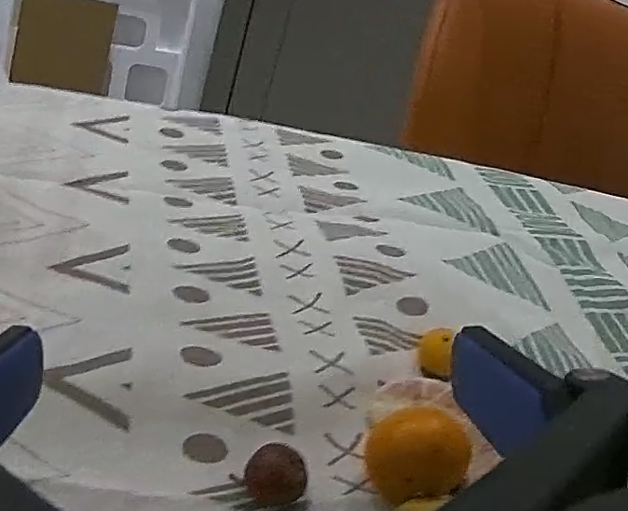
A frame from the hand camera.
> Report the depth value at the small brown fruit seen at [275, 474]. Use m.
0.256 m.
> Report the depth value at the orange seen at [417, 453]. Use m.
0.267 m.
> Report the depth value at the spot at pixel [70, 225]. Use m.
0.371 m.
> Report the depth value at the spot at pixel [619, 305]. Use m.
0.463 m.
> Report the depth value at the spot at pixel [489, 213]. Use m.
0.526 m.
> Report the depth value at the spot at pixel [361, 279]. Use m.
0.396 m.
